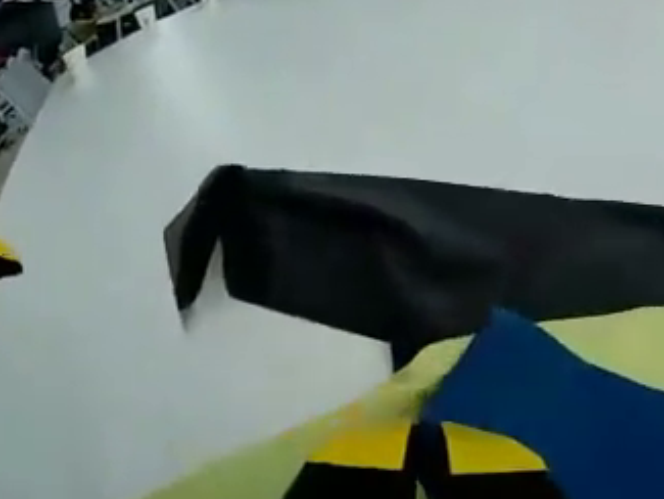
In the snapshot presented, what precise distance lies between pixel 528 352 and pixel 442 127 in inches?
7.85

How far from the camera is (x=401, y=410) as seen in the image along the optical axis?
5.67 inches

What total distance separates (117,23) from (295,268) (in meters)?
4.849

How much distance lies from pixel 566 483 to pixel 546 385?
3.8 centimetres

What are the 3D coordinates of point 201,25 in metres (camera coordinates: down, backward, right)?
(-0.509, -0.883, -0.329)

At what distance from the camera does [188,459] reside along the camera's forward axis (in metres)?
0.164

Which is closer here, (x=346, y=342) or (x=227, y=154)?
(x=346, y=342)

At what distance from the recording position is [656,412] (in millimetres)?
117

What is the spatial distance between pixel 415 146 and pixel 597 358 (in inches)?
7.50

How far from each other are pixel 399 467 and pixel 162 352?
16.5 centimetres

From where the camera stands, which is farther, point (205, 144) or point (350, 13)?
point (350, 13)

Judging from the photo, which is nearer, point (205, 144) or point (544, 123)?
point (544, 123)

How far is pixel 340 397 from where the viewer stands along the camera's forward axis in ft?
0.555

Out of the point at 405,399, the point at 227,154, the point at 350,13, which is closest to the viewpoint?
the point at 405,399

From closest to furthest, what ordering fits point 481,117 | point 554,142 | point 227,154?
point 554,142 < point 481,117 < point 227,154

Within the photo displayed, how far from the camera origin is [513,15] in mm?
468

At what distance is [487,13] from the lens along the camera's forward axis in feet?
1.618

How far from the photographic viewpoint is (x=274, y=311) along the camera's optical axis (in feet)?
0.694

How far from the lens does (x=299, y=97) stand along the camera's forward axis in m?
0.396

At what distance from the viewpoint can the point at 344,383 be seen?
0.173 m

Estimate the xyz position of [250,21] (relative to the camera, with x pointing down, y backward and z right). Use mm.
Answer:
(-441, -758, -179)

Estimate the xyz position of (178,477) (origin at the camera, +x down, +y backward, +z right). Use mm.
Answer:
(96, -158, -69)

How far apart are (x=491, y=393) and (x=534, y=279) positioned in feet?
0.215
